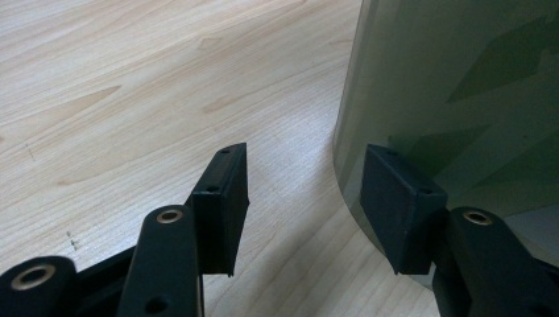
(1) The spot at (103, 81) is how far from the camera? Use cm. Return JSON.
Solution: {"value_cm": 20}
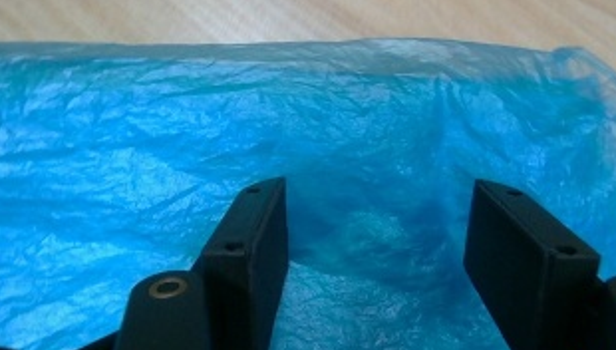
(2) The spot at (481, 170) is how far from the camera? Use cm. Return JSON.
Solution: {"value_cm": 10}
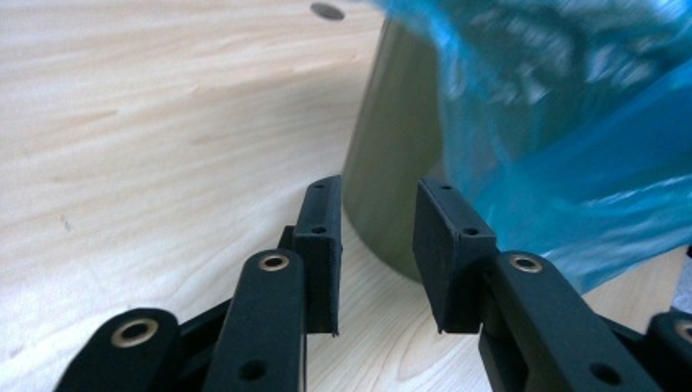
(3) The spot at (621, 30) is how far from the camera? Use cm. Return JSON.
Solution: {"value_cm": 9}
